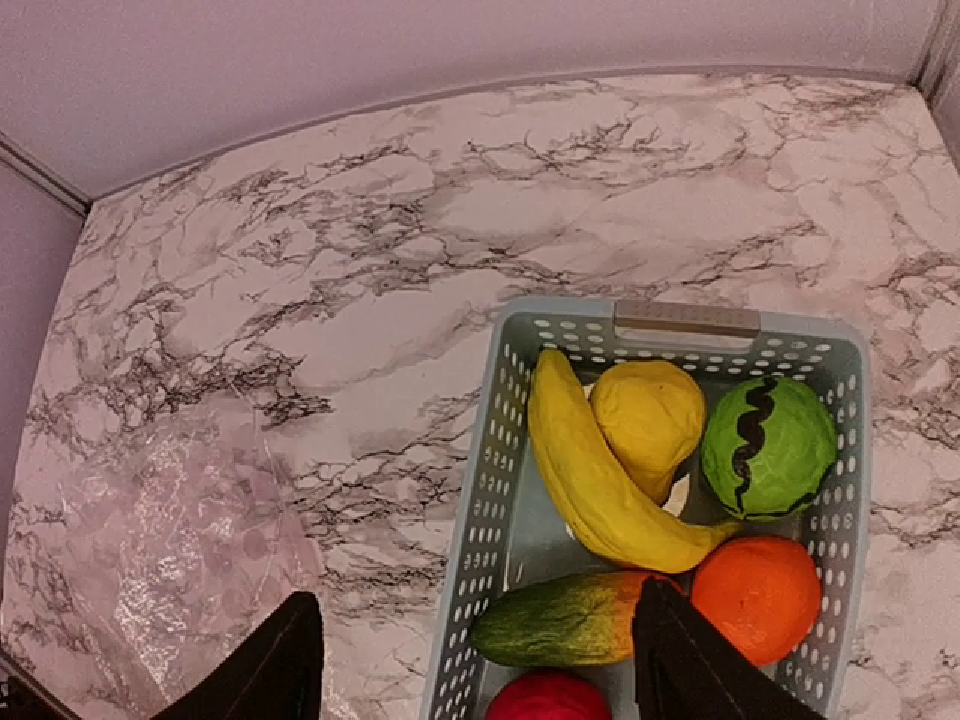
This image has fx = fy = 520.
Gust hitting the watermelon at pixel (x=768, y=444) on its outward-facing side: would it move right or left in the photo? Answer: left
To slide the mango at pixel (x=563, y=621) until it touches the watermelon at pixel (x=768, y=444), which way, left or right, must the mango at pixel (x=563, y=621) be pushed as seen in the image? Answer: right
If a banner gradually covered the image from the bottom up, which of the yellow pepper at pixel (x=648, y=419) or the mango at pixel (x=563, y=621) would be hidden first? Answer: the mango
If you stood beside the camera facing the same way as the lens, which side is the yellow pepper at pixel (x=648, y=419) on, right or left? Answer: right
